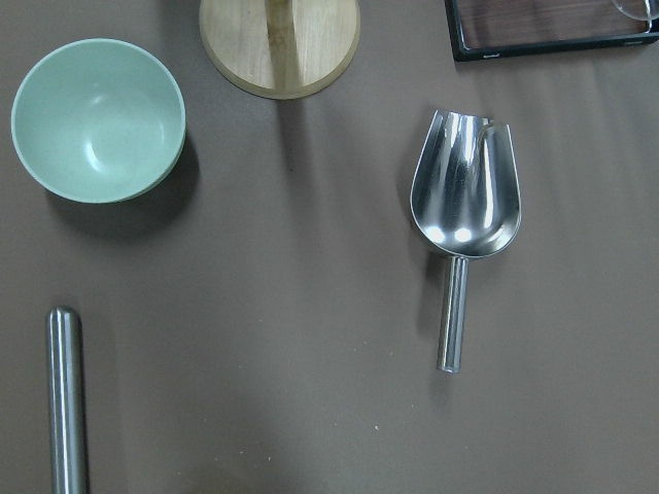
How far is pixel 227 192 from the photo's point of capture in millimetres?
435

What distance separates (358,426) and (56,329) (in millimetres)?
271

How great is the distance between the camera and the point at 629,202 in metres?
0.460

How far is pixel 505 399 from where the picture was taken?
43.4 cm

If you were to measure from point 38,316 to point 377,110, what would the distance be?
1.167 ft

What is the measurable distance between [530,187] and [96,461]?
0.461m

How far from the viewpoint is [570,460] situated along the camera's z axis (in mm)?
433

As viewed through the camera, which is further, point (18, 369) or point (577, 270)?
point (577, 270)

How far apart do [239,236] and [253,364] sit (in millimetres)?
116

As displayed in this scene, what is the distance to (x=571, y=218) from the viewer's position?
0.454 metres

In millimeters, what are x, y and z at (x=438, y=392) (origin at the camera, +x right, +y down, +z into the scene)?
(97, 133, 430)

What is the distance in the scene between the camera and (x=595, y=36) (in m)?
0.467

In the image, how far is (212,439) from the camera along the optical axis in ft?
1.356

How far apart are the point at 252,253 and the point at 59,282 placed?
0.170m

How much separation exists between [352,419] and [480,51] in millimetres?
363

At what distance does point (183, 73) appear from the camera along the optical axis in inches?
17.42

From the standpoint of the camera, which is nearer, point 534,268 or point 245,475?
point 245,475

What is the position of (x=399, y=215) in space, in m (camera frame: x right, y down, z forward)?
(0.064, -0.028, 0.444)

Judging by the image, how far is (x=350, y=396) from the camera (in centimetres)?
42.5

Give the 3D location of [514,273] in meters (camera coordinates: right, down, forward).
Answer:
(0.172, 0.026, 0.445)
